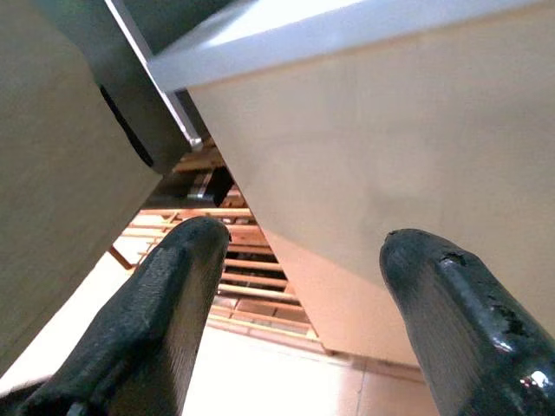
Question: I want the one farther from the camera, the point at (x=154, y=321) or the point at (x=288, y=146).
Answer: Ranking the point at (x=154, y=321) and the point at (x=288, y=146) by depth, the farther comes out as the point at (x=288, y=146).

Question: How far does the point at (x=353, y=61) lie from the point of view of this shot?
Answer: The camera sees the point at (x=353, y=61) at a depth of 280mm.

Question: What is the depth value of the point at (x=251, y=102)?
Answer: The camera is separated from the point at (x=251, y=102) by 349mm.

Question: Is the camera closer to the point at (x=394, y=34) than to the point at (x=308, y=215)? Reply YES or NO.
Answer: YES.

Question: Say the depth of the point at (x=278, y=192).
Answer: In this image, the depth of the point at (x=278, y=192) is roughly 441mm.

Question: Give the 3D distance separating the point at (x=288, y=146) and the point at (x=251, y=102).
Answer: Straight-line distance, the point at (x=288, y=146) to the point at (x=251, y=102): 61mm.

